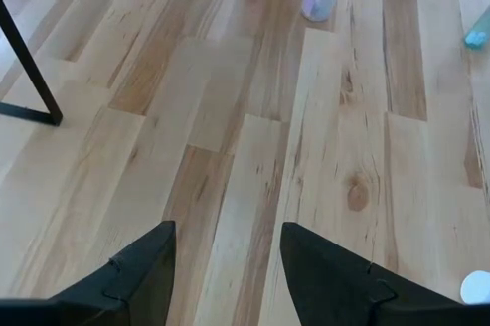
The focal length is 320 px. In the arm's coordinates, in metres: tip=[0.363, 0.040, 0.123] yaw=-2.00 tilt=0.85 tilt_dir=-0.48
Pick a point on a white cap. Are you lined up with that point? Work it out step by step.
White cap: at (482, 283)
Going straight down, the gripper lands at: (211, 301)
Error right in the image ≈ 0.192 m
Error up in the image ≈ 0.009 m
Image right, in the arm's axes = (cos(yaw), sin(yaw)) = (cos(-2.00), sin(-2.00)) = (-0.416, -0.909)
Image up, in the arm's axes = (-sin(yaw), cos(yaw)) = (0.909, -0.416)
Move = error right * image right + error up * image up = 0.192 * (-0.416, -0.909) + 0.009 * (0.909, -0.416) = (-0.072, -0.178) m
Target = tip + move = (0.363, 0.040) + (-0.072, -0.178) = (0.291, -0.138) m
Length of the move = sqrt((-0.072)^2 + (-0.178)^2) = 0.192 m
Lined up (within 0.02 m)? 0.192 >= 0.02, so no
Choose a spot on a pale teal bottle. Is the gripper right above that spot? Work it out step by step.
Pale teal bottle: at (482, 30)
Going straight down, the gripper lands at: (211, 301)
Error right in the image ≈ 0.300 m
Error up in the image ≈ 0.276 m
Image right, in the arm's axes = (cos(yaw), sin(yaw)) = (cos(-2.00), sin(-2.00)) = (-0.416, -0.909)
Image up, in the arm's axes = (-sin(yaw), cos(yaw)) = (0.909, -0.416)
Move = error right * image right + error up * image up = 0.300 * (-0.416, -0.909) + 0.276 * (0.909, -0.416) = (0.126, -0.388) m
Target = tip + move = (0.363, 0.040) + (0.126, -0.388) = (0.489, -0.348) m
Length of the move = sqrt(0.126^2 + (-0.388)^2) = 0.408 m
Lined up (within 0.02 m)? 0.408 >= 0.02, so no
